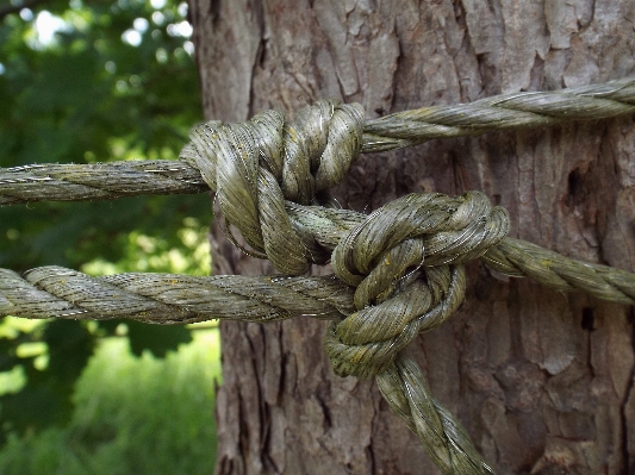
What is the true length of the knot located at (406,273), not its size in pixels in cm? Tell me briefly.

At its longest, the knot located at (406,273) measures roughly 6.5 cm.

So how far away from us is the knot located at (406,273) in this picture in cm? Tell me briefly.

The camera is separated from the knot located at (406,273) by 26.2 cm.

